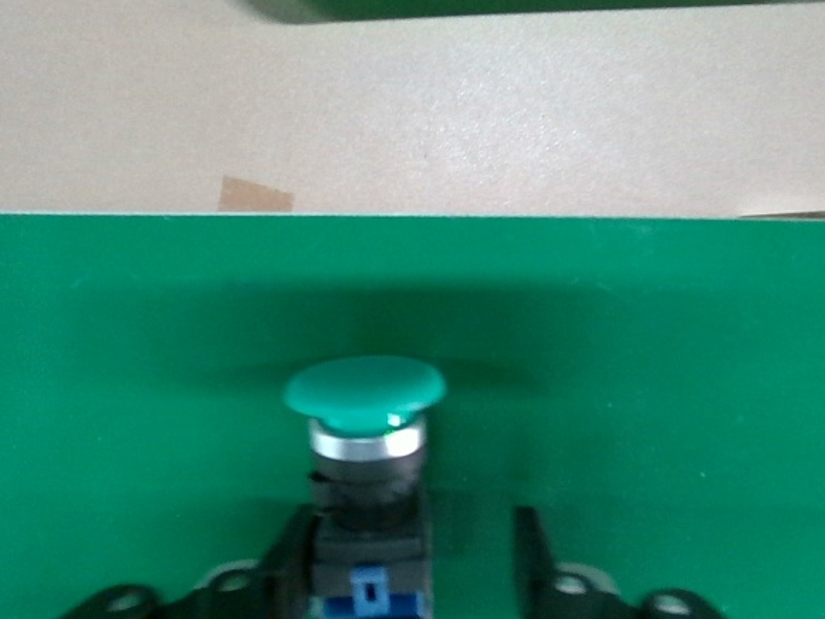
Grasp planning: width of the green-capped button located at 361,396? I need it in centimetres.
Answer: Around 3.8 cm.
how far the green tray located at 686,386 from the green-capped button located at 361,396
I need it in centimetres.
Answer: Around 8.9 cm.
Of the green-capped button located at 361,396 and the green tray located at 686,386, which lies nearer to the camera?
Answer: The green-capped button.
